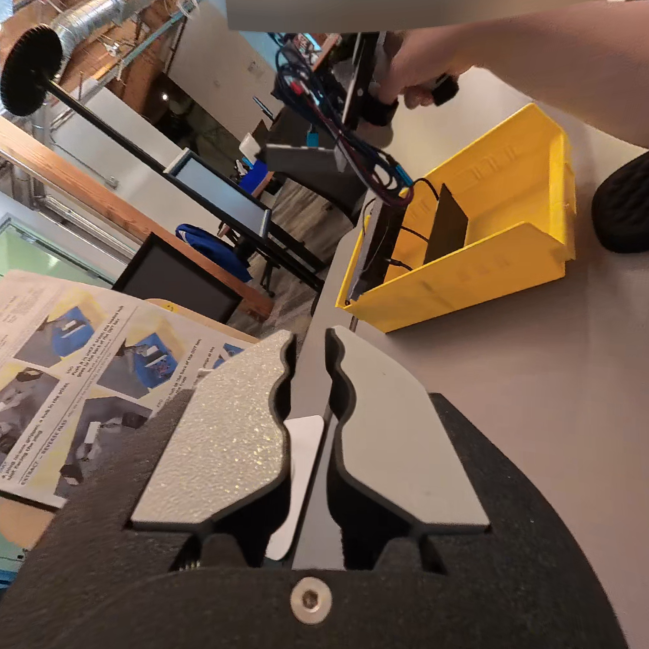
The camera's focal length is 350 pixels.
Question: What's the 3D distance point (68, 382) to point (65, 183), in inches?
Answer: 114.9 inches.

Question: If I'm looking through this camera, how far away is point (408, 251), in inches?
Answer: 25.4 inches.

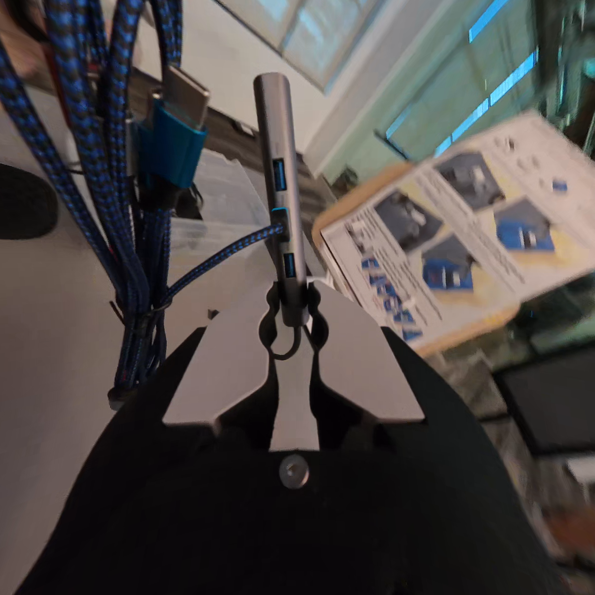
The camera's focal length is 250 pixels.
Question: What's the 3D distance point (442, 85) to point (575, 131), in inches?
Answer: 115.1 inches.

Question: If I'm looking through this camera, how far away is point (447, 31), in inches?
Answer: 99.4 inches.

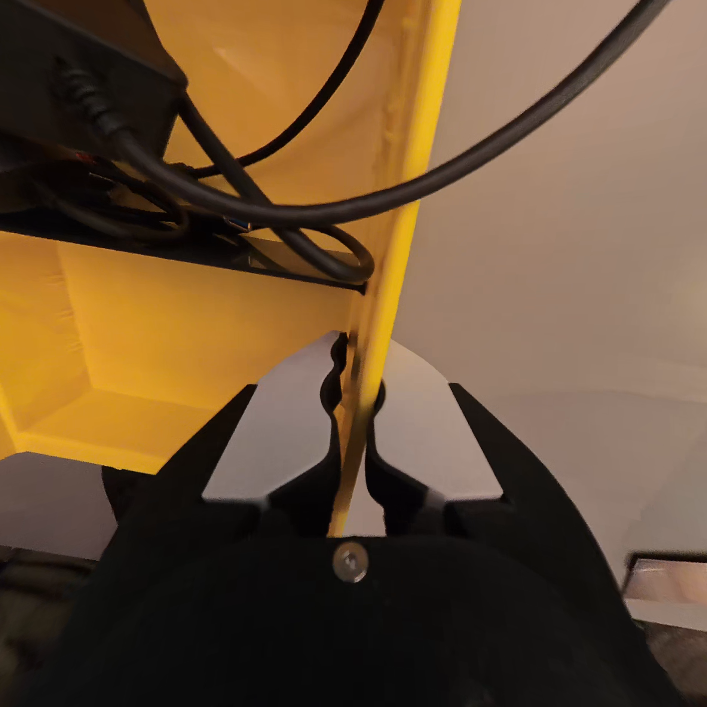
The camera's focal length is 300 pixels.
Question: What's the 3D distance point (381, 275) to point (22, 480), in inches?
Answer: 15.9 inches.

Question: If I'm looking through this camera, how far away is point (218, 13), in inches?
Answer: 5.2 inches.

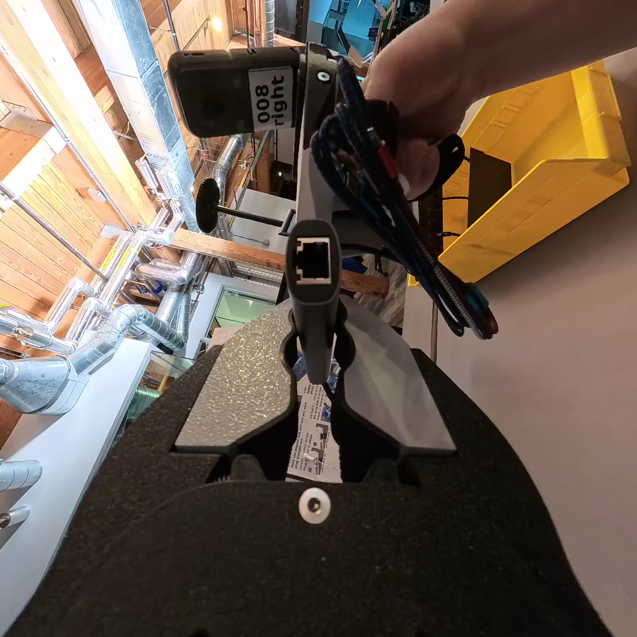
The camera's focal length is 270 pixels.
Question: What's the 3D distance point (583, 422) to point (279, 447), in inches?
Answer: 13.0 inches.

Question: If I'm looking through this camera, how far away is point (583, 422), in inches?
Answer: 10.2 inches.

